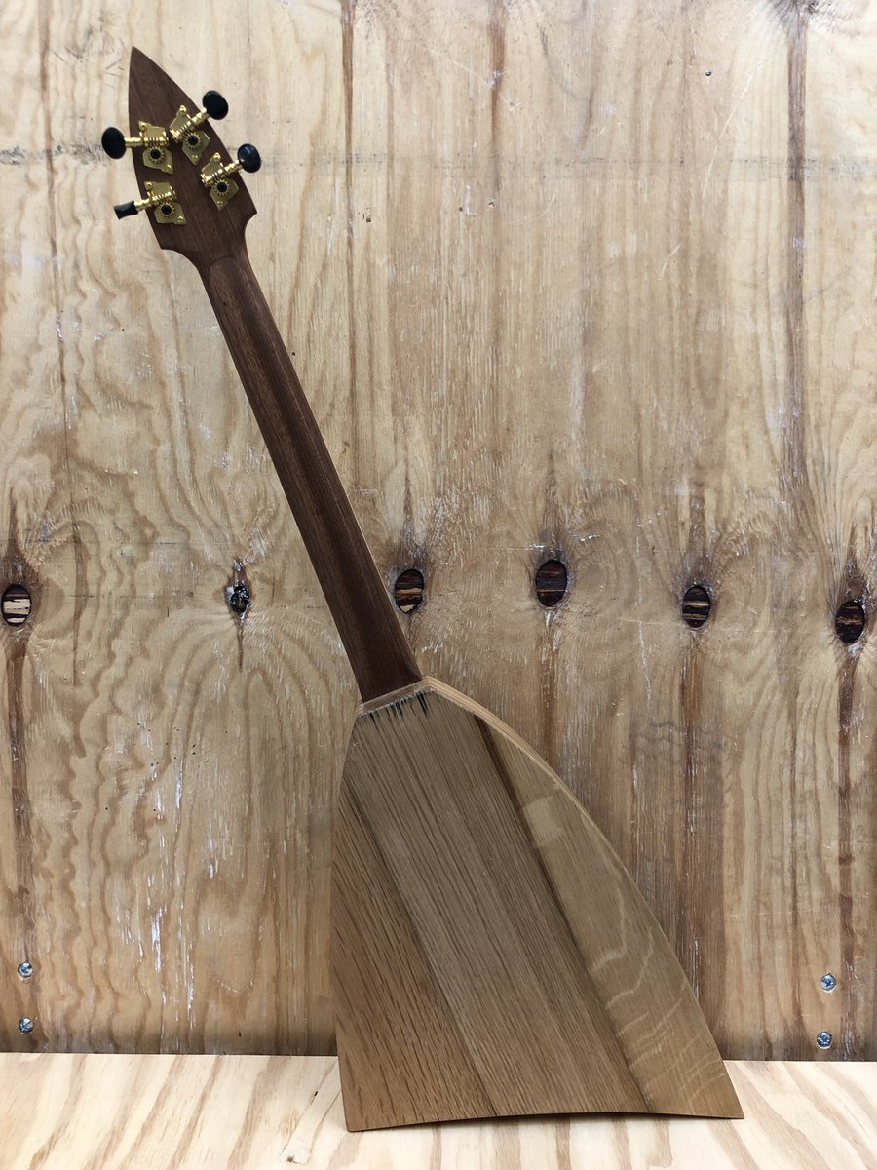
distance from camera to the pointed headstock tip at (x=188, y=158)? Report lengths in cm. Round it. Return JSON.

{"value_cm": 63}

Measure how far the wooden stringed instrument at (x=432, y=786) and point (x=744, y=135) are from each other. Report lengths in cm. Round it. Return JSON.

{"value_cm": 49}

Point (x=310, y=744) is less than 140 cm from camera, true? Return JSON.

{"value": true}

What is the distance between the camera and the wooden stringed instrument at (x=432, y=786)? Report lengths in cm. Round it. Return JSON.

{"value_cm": 67}

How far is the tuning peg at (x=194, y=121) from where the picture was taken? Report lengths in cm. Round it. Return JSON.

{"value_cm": 61}

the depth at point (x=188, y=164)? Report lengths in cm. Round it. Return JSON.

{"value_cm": 63}

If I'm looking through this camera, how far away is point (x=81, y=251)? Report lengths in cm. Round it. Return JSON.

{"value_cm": 73}

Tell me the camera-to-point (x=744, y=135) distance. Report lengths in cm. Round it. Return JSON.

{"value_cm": 72}

